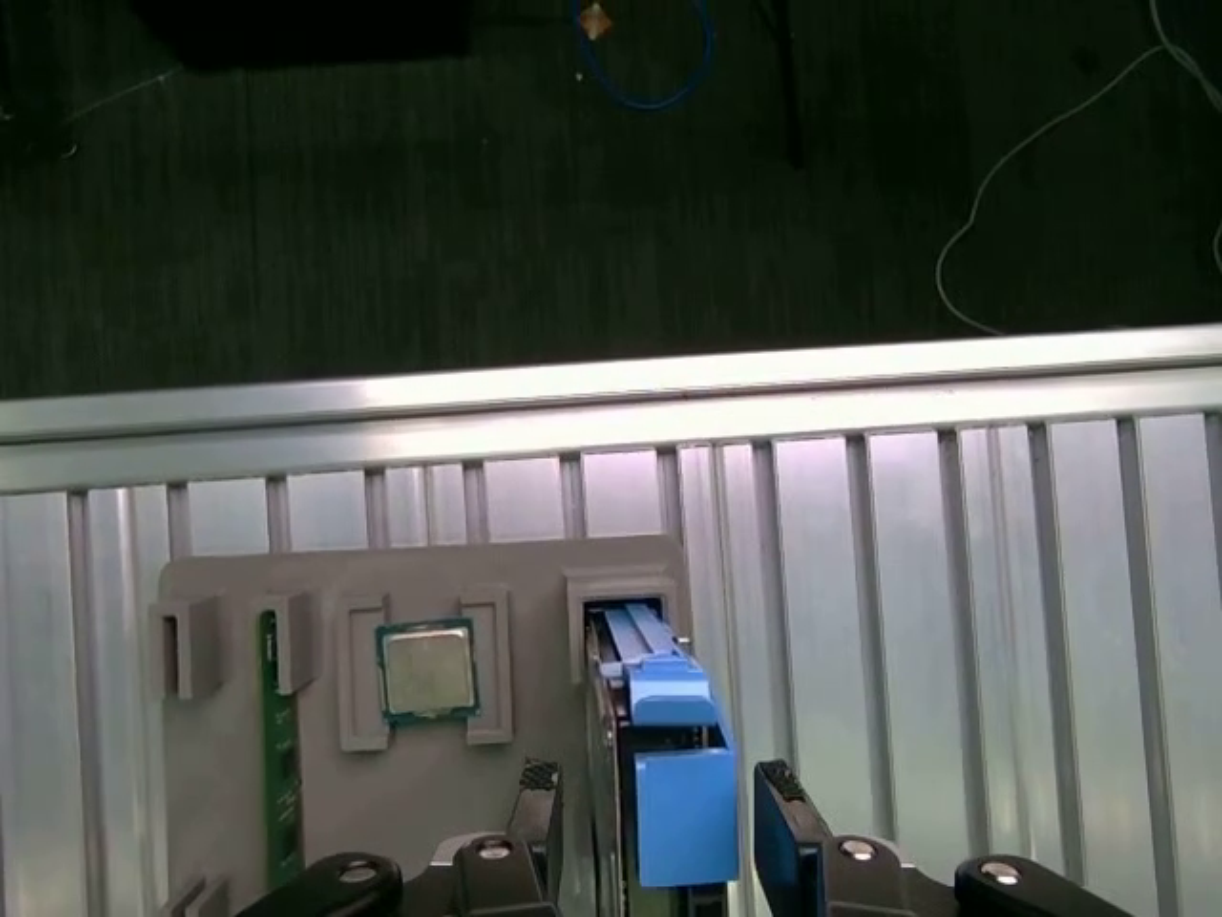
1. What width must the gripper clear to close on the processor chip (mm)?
35
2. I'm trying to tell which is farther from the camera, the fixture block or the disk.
fixture block
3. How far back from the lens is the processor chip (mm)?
279
